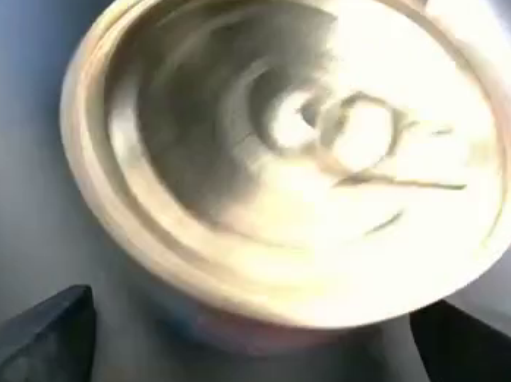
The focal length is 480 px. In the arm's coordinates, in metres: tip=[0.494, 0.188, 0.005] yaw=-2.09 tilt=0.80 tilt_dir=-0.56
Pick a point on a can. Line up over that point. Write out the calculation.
Can: pixel (290, 135)
Spot straight below the gripper: (265, 310)
Offset right in the image ≈ 0.000 m
Offset up in the image ≈ 0.020 m
Image right, in the arm's axes = (cos(yaw), sin(yaw)) = (cos(-2.09), sin(-2.09)) = (-0.496, -0.868)
Image up, in the arm's axes = (-sin(yaw), cos(yaw)) = (0.868, -0.496)
Move = offset right · image right + offset up · image up = 0.000 · (-0.496, -0.868) + 0.020 · (0.868, -0.496) = (0.017, -0.010) m
Target = tip + move = (0.494, 0.188) + (0.017, -0.010) = (0.511, 0.178) m
Distance to move = √(0.017² + (-0.010)²) = 0.01972 m
Lined up before moving (within 0.02 m)? 0.01972 < 0.02, so yes
